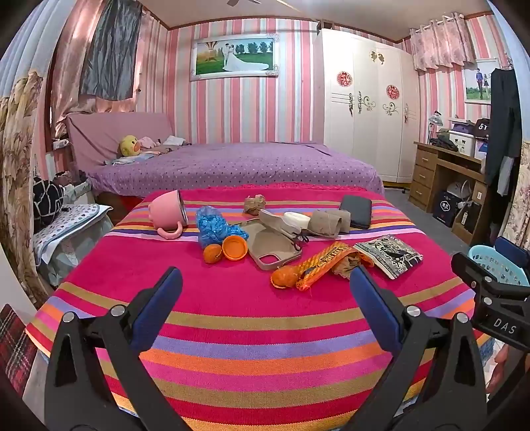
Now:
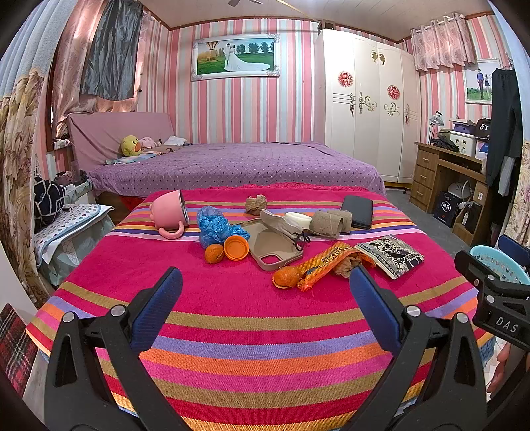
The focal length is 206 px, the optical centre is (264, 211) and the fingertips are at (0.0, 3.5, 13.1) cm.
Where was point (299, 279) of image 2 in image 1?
[297, 279]
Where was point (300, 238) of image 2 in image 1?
[299, 238]
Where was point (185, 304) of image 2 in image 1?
[184, 304]
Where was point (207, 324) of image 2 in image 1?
[205, 324]
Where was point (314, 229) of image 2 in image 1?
[313, 229]
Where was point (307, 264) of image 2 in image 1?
[306, 264]
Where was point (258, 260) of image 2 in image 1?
[257, 260]
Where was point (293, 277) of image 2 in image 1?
[291, 277]
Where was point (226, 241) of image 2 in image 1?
[225, 241]
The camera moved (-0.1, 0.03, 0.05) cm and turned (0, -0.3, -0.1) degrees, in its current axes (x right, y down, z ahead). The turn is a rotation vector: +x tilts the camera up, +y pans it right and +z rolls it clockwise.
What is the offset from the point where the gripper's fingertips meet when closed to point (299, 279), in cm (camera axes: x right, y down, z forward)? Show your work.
Match in image 1: (297, 279)
Lens distortion: small
With the camera's turn undone = (297, 279) rotated by (0, 0.3, 0.1) degrees = (298, 279)
Parallax in x = 298 - 299 = -1 px, too small to triangulate
Depth by eye ≈ 24.6 cm
Right of the camera ≈ 4.3 cm
Down from the camera ≈ 8.7 cm
From the fingertips = (right, down, depth) - fingertips = (4.3, 8.7, 24.6) - (0.0, 3.5, 13.1) = (4.3, 5.2, 11.5) cm
Between the fingers? no
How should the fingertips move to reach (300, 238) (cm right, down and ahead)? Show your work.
Match in image 1: (299, 238)
Lens distortion: small
With the camera's turn undone = (299, 238) rotated by (0, 0.3, 0.1) degrees = (300, 238)
Parallax in x = 300 - 300 = 0 px, too small to triangulate
Depth by eye ≈ 34.9 cm
Right of the camera ≈ 6.2 cm
Down from the camera ≈ 4.7 cm
From the fingertips = (right, down, depth) - fingertips = (6.2, 4.7, 34.9) - (0.0, 3.5, 13.1) = (6.2, 1.2, 21.8) cm
Between the fingers? no
